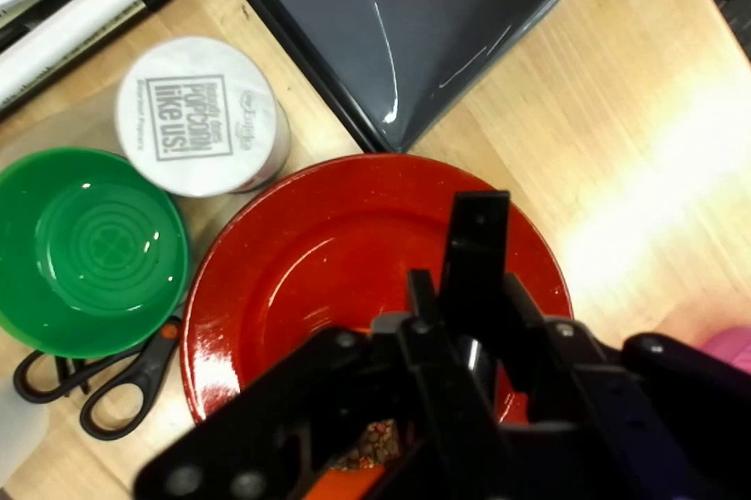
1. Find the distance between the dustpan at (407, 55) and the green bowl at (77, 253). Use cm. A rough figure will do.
approximately 25 cm
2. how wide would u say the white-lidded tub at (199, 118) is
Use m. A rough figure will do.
approximately 0.08 m
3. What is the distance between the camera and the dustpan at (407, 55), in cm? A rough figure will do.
approximately 33 cm
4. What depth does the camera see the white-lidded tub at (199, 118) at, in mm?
approximately 252 mm
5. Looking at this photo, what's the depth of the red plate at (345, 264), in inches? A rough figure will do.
approximately 14 in
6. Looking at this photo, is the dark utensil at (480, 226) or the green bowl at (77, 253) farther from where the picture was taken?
the green bowl
